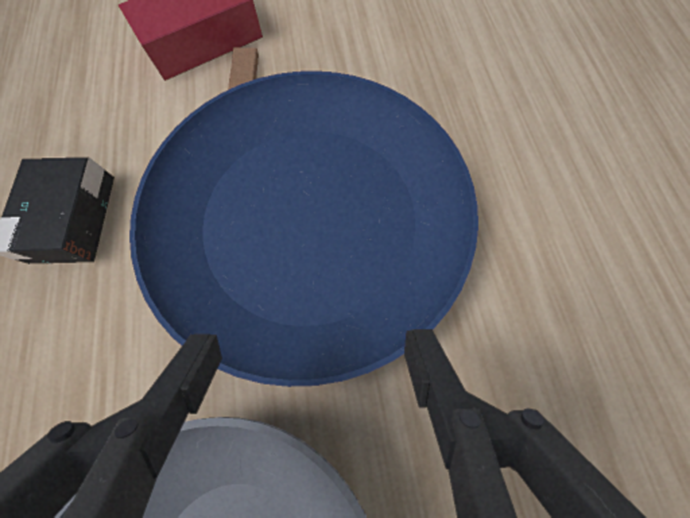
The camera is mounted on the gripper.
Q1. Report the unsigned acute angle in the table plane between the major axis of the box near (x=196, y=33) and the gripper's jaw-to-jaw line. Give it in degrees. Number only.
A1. 31

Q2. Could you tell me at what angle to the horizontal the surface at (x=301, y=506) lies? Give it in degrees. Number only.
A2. 31

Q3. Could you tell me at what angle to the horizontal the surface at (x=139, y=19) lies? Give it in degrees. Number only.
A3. 0

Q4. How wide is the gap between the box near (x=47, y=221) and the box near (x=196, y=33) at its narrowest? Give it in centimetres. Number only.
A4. 9.1

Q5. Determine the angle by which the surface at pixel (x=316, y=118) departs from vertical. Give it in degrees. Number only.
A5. 59

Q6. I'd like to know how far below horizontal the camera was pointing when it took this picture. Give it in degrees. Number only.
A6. 72

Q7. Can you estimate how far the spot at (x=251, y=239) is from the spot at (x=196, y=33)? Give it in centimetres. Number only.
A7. 16.8

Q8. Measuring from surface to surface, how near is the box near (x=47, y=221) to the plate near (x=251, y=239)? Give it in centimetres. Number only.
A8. 3.8

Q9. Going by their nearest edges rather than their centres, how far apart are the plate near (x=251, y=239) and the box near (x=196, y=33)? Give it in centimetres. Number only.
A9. 6.7

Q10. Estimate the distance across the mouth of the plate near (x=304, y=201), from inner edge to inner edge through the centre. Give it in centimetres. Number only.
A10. 19.7

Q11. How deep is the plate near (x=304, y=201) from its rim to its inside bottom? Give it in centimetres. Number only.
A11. 2.3

